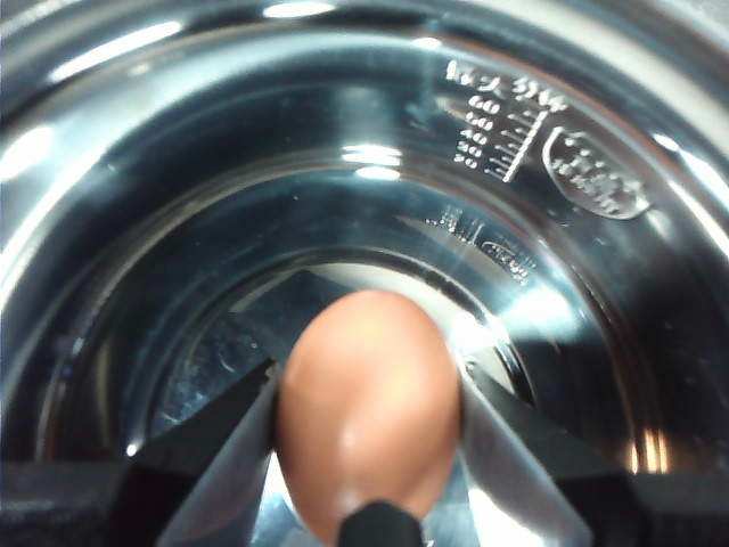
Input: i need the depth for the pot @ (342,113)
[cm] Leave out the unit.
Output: 12.9
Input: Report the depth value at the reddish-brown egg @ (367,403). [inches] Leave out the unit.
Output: 4.0
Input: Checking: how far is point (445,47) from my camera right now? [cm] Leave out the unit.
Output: 10.8
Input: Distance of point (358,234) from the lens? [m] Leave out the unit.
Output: 0.164
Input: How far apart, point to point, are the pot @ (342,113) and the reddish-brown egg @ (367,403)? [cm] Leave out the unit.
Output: 7.2
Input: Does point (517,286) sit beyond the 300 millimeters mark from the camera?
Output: No
